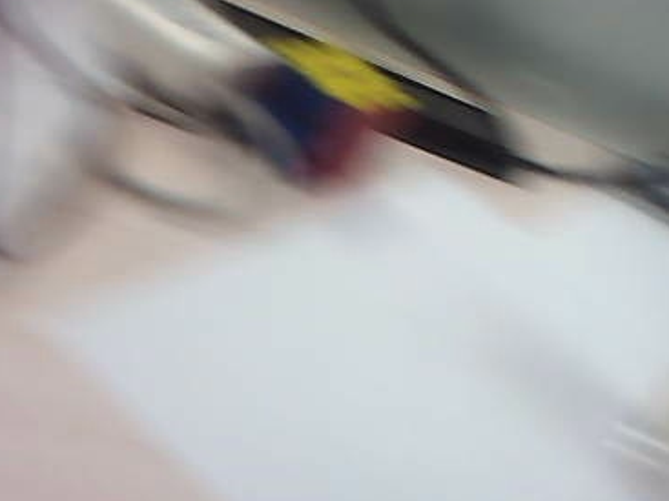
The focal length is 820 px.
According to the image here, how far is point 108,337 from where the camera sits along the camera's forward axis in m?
0.318

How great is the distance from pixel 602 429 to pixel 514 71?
38.0cm

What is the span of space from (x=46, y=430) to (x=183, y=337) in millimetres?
68

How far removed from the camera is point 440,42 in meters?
0.678

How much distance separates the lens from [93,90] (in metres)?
0.378

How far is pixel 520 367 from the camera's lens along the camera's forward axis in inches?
16.14

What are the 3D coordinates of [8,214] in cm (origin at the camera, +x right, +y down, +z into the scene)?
(-11.8, -1.4, 32.0)

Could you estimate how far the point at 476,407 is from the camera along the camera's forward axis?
37.2 cm

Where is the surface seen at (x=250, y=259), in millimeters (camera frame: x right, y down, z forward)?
(-38, 4, 389)

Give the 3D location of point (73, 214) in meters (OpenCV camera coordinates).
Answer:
(-0.109, -0.016, 0.365)

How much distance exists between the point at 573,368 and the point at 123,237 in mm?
233

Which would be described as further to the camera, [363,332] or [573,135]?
[573,135]

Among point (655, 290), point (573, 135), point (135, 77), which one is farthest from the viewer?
point (573, 135)

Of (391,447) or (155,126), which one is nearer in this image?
(391,447)

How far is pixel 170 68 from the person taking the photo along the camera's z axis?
0.440 metres

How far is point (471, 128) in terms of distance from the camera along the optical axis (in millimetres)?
590

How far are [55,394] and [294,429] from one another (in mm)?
84

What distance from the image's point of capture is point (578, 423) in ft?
1.287

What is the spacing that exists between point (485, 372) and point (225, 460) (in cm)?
14.8

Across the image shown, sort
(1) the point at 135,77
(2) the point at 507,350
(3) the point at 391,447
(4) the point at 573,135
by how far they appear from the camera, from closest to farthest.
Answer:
(3) the point at 391,447, (2) the point at 507,350, (1) the point at 135,77, (4) the point at 573,135

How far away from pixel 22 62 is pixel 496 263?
0.878 feet

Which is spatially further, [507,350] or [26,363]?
[507,350]

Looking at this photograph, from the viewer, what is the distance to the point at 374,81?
0.461 m
